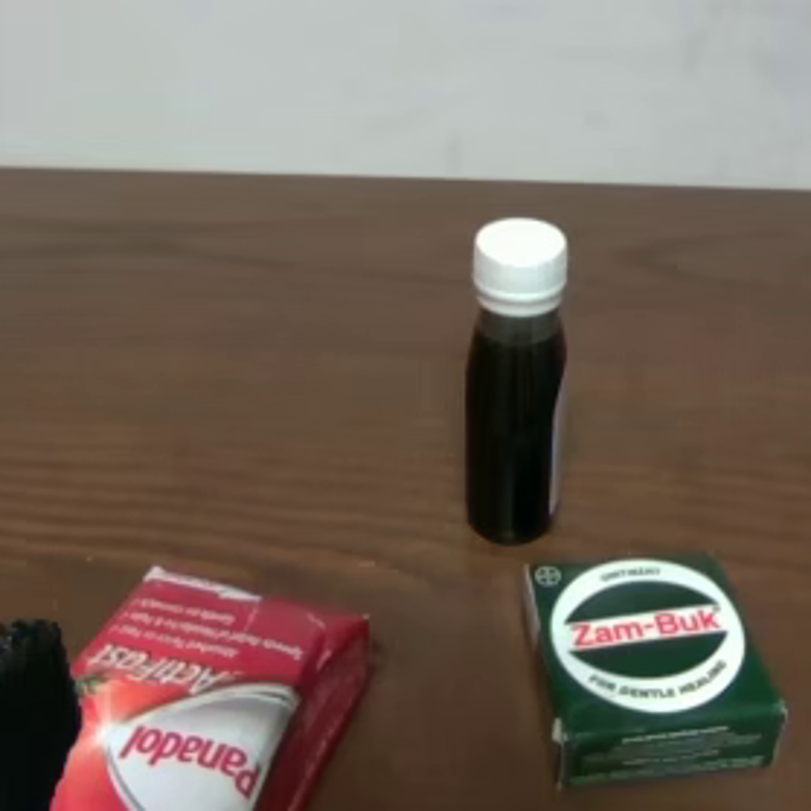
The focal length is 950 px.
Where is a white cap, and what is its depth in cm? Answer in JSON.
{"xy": [521, 248], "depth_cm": 29.1}
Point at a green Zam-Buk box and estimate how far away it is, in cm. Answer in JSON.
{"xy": [670, 707], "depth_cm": 25.7}
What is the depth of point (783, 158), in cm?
59.9
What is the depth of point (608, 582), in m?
0.294
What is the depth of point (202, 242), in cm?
54.8
